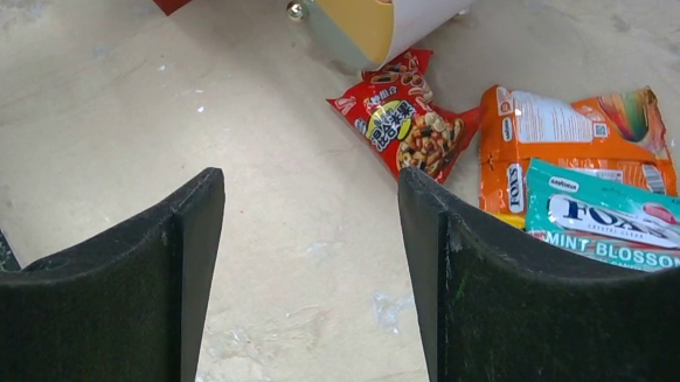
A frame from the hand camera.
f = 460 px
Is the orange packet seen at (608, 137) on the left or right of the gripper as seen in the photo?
Pretty sure it's right.
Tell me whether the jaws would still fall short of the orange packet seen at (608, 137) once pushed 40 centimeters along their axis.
No.
